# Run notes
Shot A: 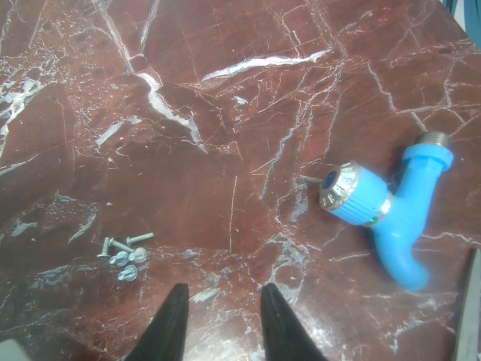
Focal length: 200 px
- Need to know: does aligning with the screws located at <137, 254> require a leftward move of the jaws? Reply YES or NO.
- YES
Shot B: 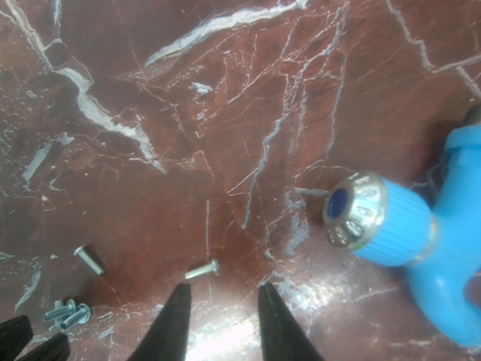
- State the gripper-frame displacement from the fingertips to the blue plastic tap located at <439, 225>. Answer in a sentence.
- Your fingertips get to the blue plastic tap located at <439, 225> if you move the hand 0.097 m to the right, 0.029 m up and 0.011 m forward.
